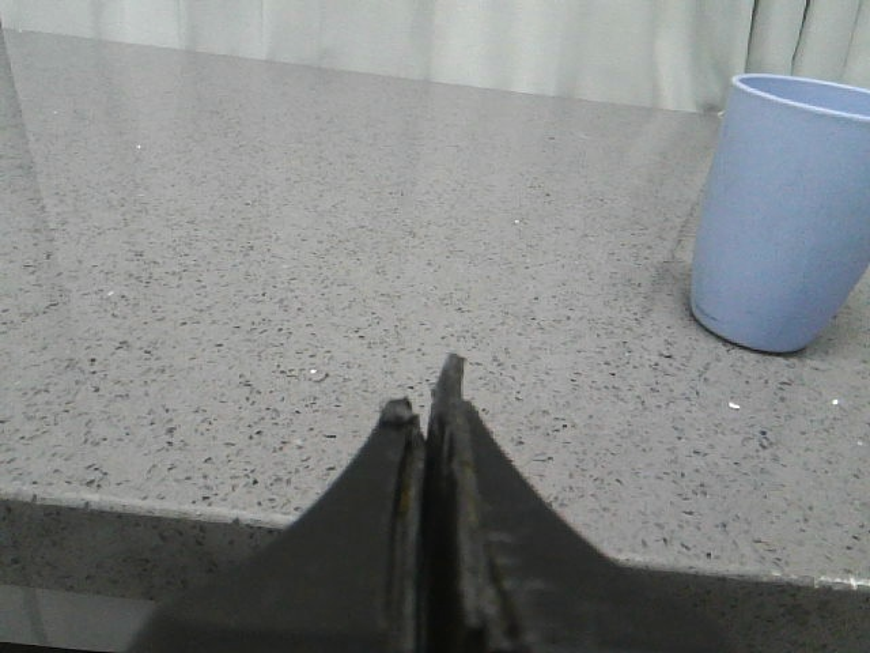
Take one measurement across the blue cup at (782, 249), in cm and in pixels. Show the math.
Physical size ≈ 12.2 cm
Edge pixels: (767, 351), (808, 79)
Size in the image = √((808 - 767)² + (351 - 79)²) = 275 px
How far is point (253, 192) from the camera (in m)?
0.397
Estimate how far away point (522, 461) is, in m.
0.215
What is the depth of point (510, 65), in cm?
73.9
